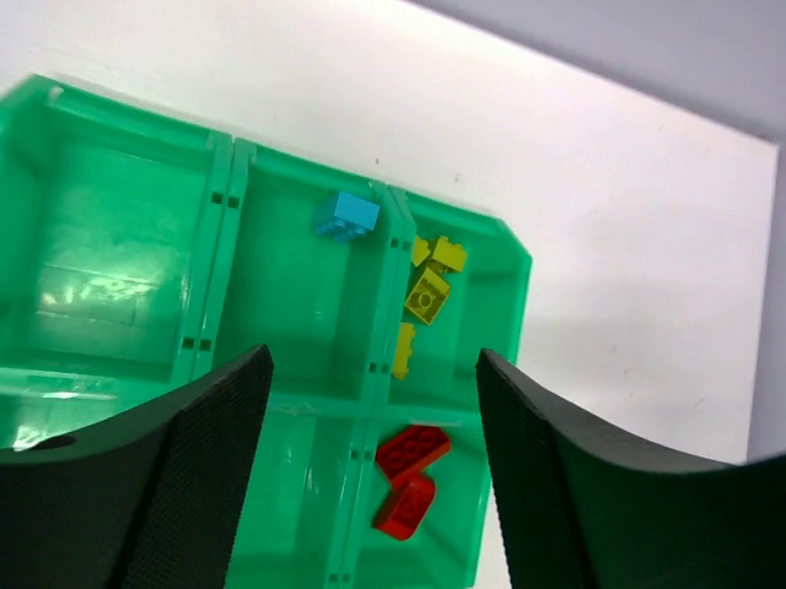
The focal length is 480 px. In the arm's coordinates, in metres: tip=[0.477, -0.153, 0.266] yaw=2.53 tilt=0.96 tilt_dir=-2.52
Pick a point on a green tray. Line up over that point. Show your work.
Green tray: at (162, 242)
Where the gripper would land: (249, 317)
Error right in the picture ≈ -0.062 m
Error up in the picture ≈ 0.055 m
Picture right, in the arm's axes = (cos(yaw), sin(yaw)) = (cos(2.53), sin(2.53)) = (-0.819, 0.574)
Picture up, in the arm's axes = (-sin(yaw), cos(yaw)) = (-0.574, -0.819)
Move = error right · picture right + error up · picture up = -0.062 · (-0.819, 0.574) + 0.055 · (-0.574, -0.819) = (0.019, -0.081) m
Goal = tip + move = (0.477, -0.153) + (0.019, -0.081) = (0.496, -0.234) m
Length of the move = √(0.019² + (-0.081)²) = 0.083 m
Lined up before moving (within 0.02 m)? 0.083 ≥ 0.02, so no
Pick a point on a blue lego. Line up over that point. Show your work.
Blue lego: at (345, 217)
Where the gripper would land: (249, 317)
Error right in the picture ≈ 0.055 m
Error up in the picture ≈ 0.073 m
Picture right, in the arm's axes = (cos(yaw), sin(yaw)) = (cos(2.53), sin(2.53)) = (-0.819, 0.574)
Picture up, in the arm's axes = (-sin(yaw), cos(yaw)) = (-0.574, -0.819)
Move = error right · picture right + error up · picture up = 0.055 · (-0.819, 0.574) + 0.073 · (-0.574, -0.819) = (-0.087, -0.028) m
Goal = tip + move = (0.477, -0.153) + (-0.087, -0.028) = (0.390, -0.181) m
Length of the move = √((-0.087)² + (-0.028)²) = 0.091 m
Lined up before moving (within 0.02 m)? 0.091 ≥ 0.02, so no
